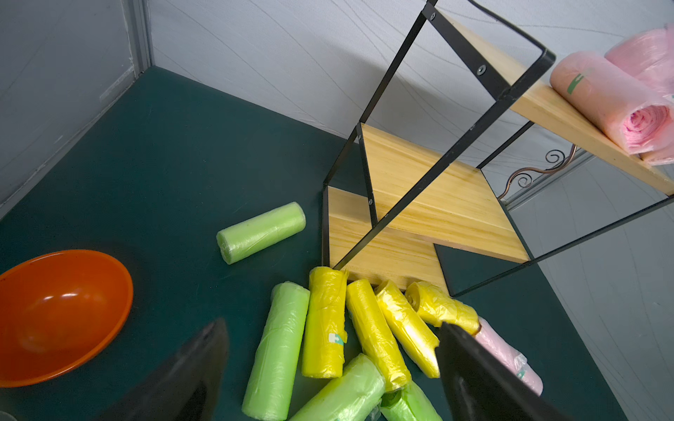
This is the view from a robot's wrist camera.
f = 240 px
The camera depth at the surface at (x=390, y=165) is 363mm.
Checking the surface at (x=450, y=21) against the surface at (x=137, y=174), the farther from the camera turns out to be the surface at (x=137, y=174).
Along the camera's viewing axis, the surface at (x=512, y=231) is 400mm out.
